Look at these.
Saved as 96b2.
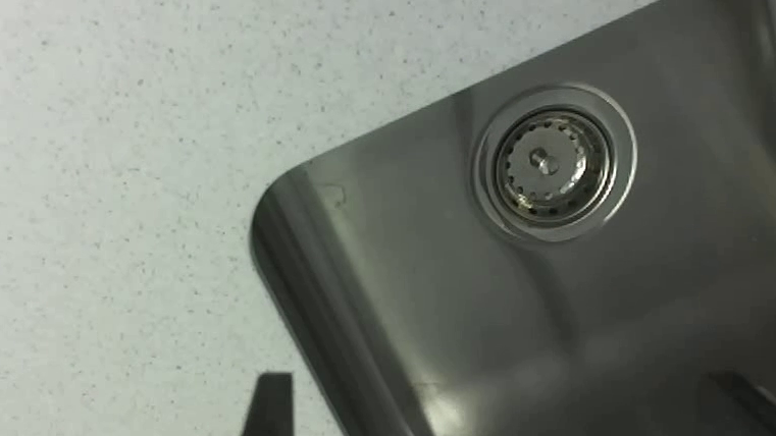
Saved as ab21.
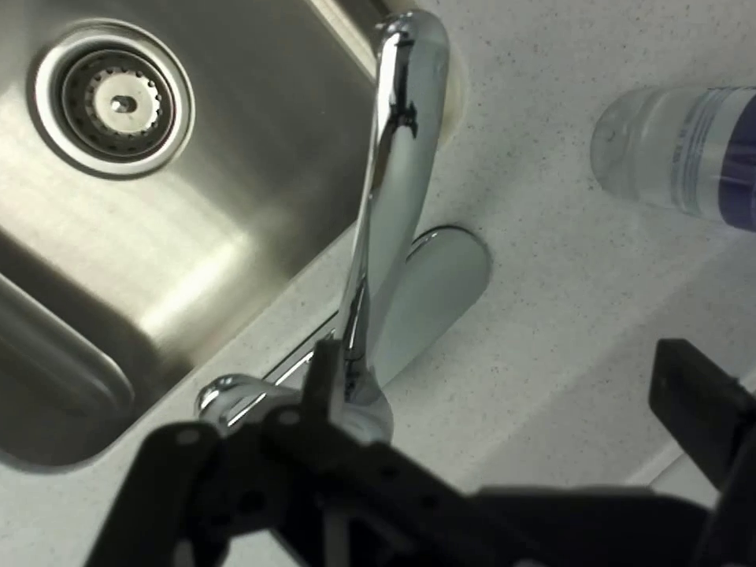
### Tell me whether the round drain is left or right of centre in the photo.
left

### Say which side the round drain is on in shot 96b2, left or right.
right

